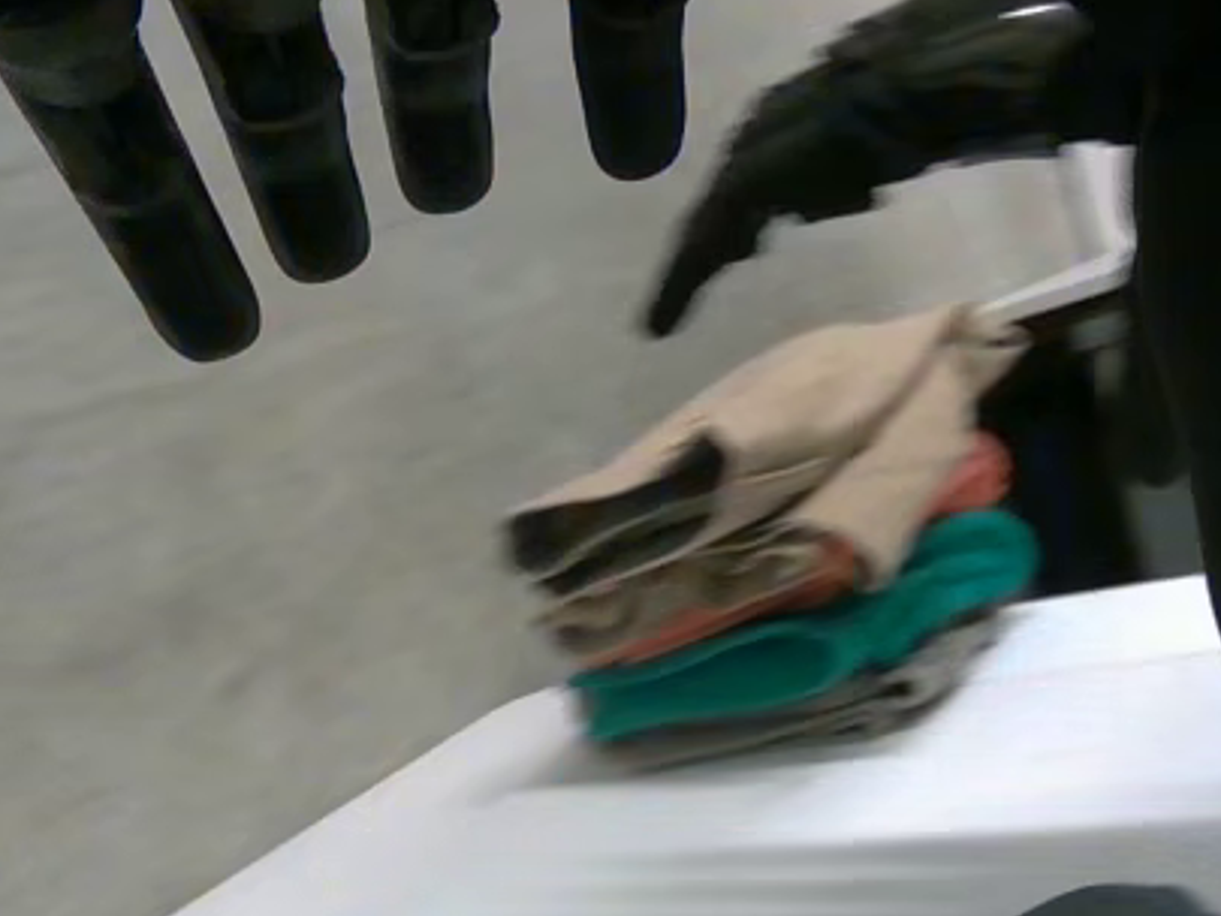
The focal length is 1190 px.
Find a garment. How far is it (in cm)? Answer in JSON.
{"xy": [764, 438], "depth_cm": 50.1}
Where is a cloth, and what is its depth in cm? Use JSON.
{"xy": [972, 561], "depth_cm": 61.4}
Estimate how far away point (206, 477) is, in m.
0.777
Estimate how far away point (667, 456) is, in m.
0.530
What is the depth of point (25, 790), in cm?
65.4
